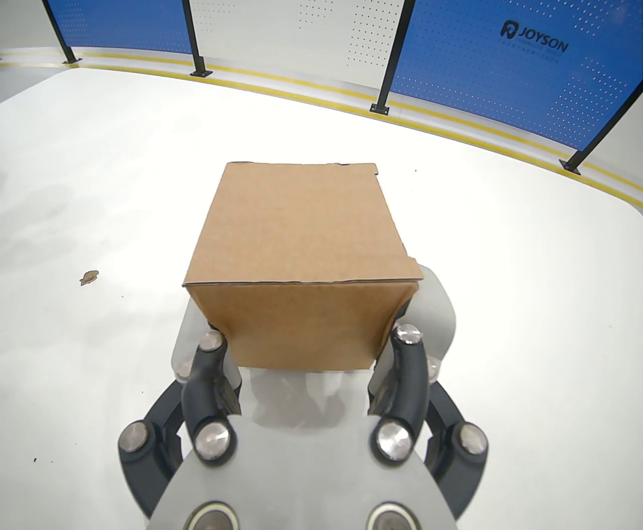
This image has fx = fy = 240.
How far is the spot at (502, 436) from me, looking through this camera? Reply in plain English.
The spot at (502, 436) has a depth from the camera of 14.2 cm.
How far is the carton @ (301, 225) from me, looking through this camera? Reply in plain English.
The carton @ (301, 225) has a depth from the camera of 9.7 cm.
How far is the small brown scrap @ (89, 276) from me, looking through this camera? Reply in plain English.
The small brown scrap @ (89, 276) has a depth from the camera of 18.2 cm.
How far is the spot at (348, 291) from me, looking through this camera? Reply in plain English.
The spot at (348, 291) has a depth from the camera of 8.2 cm.
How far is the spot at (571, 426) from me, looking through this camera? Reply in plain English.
The spot at (571, 426) has a depth from the camera of 14.5 cm.
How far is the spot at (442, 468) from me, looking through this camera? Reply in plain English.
The spot at (442, 468) has a depth from the camera of 6.5 cm.
